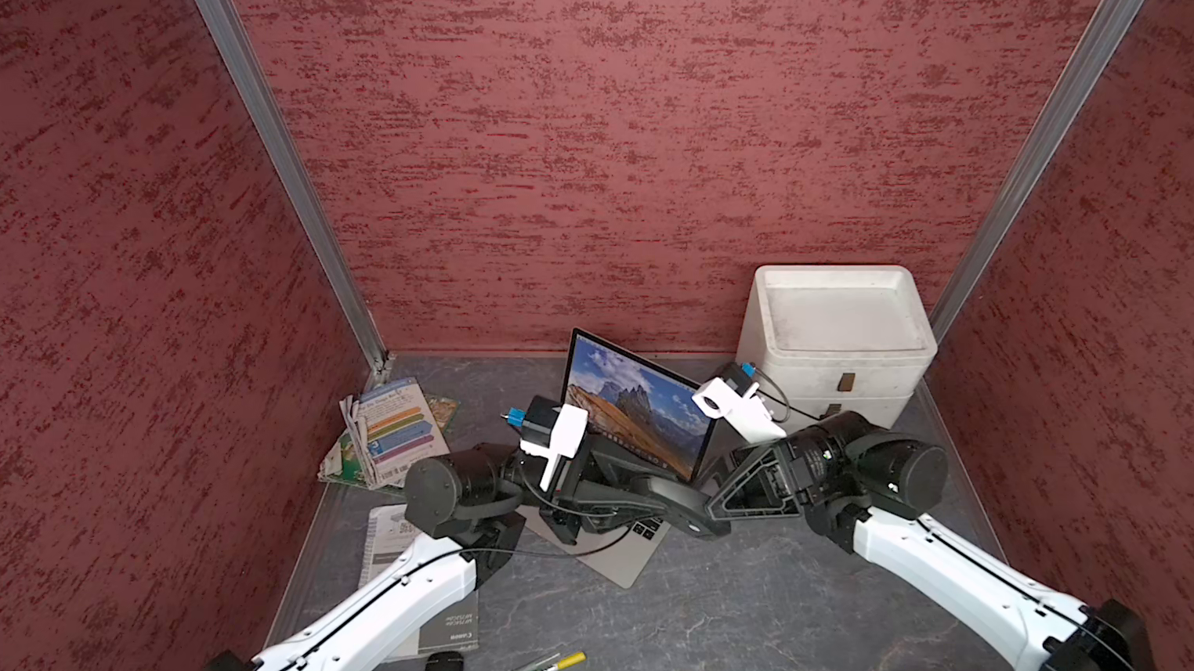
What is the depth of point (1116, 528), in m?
0.78
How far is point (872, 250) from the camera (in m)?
1.07
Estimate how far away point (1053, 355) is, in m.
0.89
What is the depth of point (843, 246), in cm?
106.3
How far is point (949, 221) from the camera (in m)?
1.03
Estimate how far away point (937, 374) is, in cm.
122.3
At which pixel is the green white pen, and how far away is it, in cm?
(536, 664), 81.9 cm
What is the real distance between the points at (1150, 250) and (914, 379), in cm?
32.3
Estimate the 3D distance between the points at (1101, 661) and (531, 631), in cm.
67.5
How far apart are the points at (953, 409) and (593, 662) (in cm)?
88.2
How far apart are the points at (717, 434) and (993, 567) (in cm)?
48.6
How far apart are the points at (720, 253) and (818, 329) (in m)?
0.25
